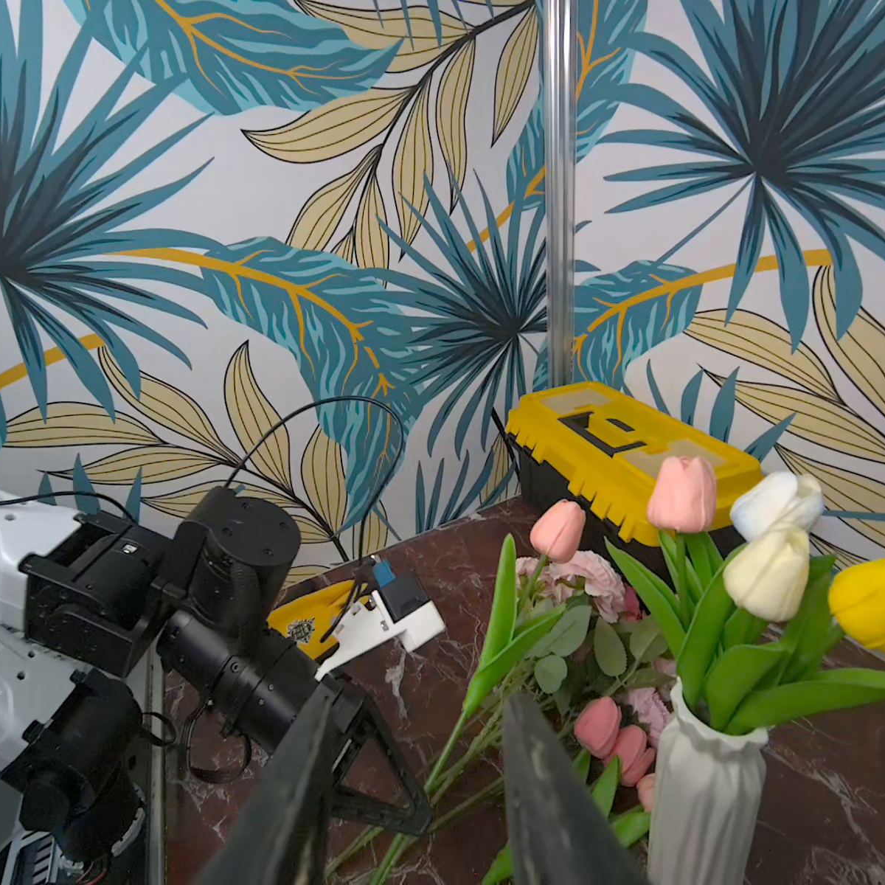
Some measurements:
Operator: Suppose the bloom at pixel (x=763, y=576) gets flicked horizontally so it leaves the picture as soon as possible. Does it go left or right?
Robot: right
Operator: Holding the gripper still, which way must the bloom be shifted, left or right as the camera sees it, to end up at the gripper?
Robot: left
